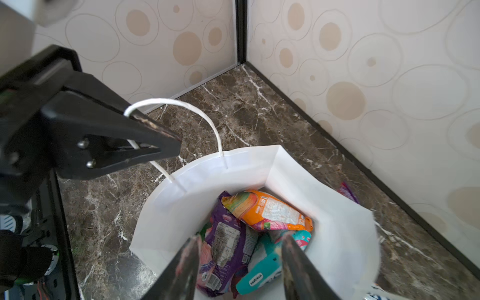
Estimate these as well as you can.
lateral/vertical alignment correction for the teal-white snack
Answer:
right 4.0 centimeters / down 17.4 centimeters
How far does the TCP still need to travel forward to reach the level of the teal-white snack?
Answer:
9.6 centimeters
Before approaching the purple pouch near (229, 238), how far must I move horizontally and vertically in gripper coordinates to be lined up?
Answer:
left 2.0 centimeters / down 17.9 centimeters
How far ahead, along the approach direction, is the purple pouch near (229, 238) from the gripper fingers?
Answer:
13.9 centimeters
